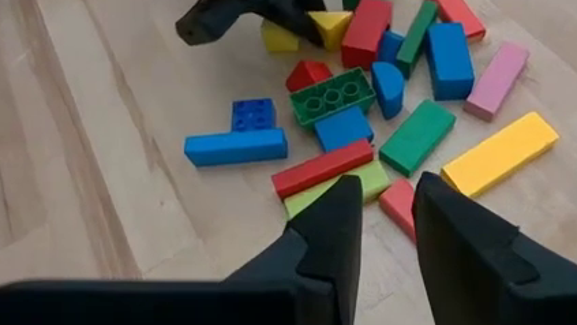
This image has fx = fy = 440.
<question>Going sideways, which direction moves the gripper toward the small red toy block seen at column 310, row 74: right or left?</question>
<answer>left</answer>
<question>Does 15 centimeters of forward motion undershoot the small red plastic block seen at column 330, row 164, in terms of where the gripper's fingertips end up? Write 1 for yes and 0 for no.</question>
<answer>1</answer>
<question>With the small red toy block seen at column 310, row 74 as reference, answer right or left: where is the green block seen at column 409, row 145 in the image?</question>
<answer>right</answer>
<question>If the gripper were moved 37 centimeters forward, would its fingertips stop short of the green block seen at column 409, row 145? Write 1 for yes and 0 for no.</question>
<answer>0</answer>
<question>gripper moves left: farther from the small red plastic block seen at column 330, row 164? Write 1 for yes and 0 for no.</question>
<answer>0</answer>
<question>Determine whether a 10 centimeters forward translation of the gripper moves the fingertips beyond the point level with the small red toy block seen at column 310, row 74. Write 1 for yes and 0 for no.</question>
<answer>0</answer>
